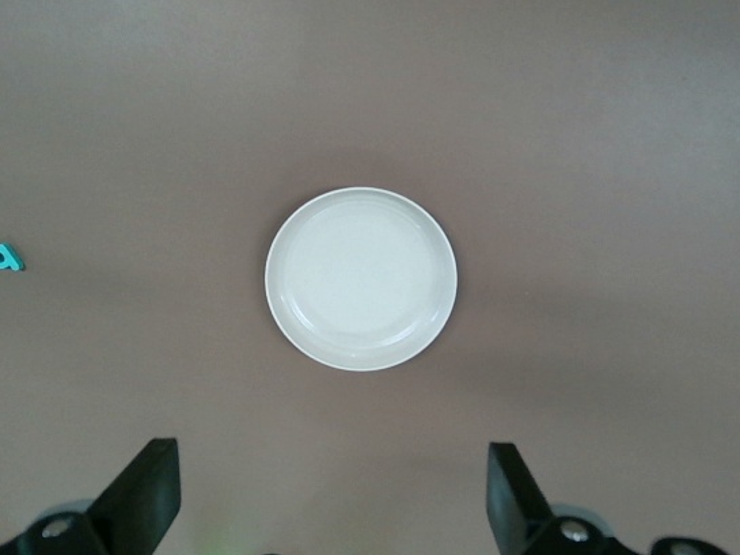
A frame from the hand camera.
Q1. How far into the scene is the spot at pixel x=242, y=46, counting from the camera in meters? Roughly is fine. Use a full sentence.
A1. The camera sees the spot at pixel x=242, y=46 at a depth of 0.50 meters.

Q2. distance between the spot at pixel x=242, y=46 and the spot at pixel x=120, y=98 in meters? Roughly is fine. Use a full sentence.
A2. The vector from the spot at pixel x=242, y=46 to the spot at pixel x=120, y=98 has a length of 0.13 meters.

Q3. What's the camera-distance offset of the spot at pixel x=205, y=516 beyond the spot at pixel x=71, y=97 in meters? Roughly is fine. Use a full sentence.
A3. The depth of the spot at pixel x=205, y=516 minus the depth of the spot at pixel x=71, y=97 comes out to 0.14 meters.

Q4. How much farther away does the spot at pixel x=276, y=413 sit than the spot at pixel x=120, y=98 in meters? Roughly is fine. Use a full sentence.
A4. In this image, the spot at pixel x=276, y=413 is behind the spot at pixel x=120, y=98 by roughly 0.10 meters.

